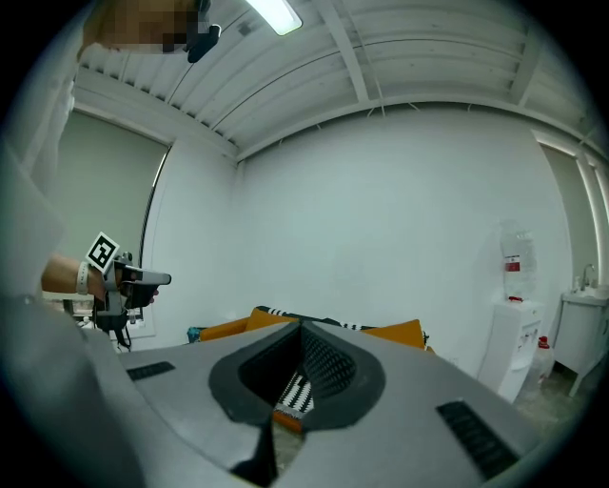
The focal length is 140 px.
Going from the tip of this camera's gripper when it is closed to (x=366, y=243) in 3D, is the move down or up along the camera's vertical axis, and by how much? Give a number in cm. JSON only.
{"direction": "up", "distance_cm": 7.2}

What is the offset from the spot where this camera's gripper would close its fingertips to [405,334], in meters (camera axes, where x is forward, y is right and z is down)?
(0.593, 0.633, 0.492)

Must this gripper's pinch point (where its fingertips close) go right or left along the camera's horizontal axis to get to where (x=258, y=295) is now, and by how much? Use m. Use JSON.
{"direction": "left", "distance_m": 0.495}

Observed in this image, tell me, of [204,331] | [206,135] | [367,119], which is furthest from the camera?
[206,135]

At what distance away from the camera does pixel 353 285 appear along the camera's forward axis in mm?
1050

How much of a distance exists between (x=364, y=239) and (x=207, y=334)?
1488 mm

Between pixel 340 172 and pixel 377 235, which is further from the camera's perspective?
pixel 340 172

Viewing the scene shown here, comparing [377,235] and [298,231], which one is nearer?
[377,235]

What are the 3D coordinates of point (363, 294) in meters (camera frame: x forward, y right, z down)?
(1.006, 0.438, 0.360)

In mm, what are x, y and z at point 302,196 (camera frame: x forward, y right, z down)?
(1372, -25, -485)

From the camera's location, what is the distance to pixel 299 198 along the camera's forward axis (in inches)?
54.52

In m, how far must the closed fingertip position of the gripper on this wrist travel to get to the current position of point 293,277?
1.222

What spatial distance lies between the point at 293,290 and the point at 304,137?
67.28 inches

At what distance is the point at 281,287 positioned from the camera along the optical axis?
1.349 metres

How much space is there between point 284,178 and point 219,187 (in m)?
0.901

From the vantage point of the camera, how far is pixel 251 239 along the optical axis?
5.314 feet

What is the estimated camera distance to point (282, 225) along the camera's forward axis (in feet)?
4.723

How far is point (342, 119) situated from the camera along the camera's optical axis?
4.162ft

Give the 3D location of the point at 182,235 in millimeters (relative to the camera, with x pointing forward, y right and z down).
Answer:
(1247, -1292, -108)

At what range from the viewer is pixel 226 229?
175.8 centimetres

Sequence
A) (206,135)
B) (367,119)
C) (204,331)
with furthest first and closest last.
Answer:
(206,135) > (367,119) > (204,331)

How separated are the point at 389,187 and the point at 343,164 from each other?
472mm

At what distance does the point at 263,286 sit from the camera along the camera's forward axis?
1454 millimetres

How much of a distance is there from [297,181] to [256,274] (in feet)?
3.585

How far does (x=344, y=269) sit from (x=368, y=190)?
2.212ft

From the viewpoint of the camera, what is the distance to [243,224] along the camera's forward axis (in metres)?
1.736

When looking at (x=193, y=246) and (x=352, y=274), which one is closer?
(x=352, y=274)
